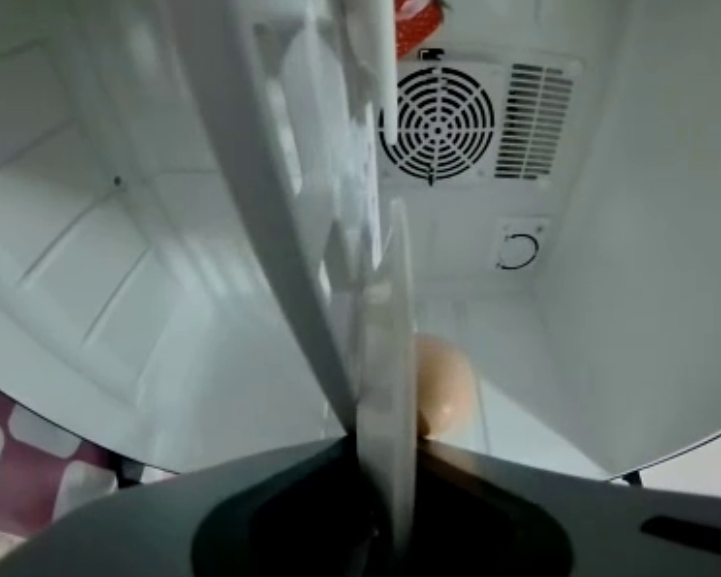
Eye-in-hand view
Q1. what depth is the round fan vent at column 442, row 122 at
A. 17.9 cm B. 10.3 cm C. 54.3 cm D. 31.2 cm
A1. A. 17.9 cm

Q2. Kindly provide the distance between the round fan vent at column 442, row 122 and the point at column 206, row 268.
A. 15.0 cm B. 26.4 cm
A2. B. 26.4 cm

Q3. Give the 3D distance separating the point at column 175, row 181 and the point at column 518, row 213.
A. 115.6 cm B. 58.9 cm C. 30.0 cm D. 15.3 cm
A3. C. 30.0 cm

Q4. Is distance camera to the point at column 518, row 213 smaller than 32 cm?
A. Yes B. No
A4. A. Yes

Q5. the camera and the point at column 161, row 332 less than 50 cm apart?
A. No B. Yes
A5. B. Yes

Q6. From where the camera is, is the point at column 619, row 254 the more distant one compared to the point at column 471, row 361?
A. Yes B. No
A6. B. No

